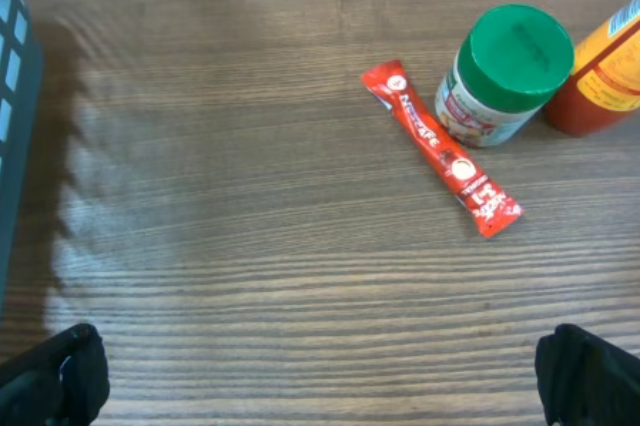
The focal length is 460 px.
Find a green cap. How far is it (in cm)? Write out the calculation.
Position in the image: (516, 56)
Opposite edges: (483, 101), (548, 14)
Size in the image = √((548 - 483)² + (101 - 14)²) = 109 px
True size ≈ 6.7 cm
Depth = focal length × true size / size in the image = 460 × 6.7 / 109 = 28.3 cm
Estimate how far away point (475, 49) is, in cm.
28.2
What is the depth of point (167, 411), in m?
0.289
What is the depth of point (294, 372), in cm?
29.9
